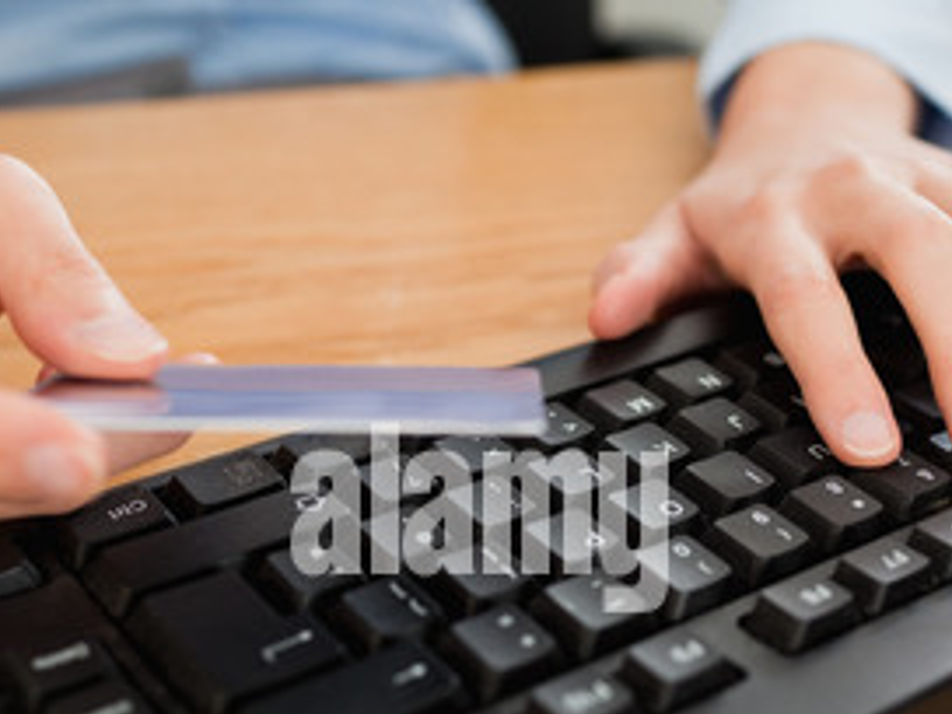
Estimate depth: the credit card. Somewhere near 0.324 metres.
what length is the credit card Best guess, 0.080 metres.
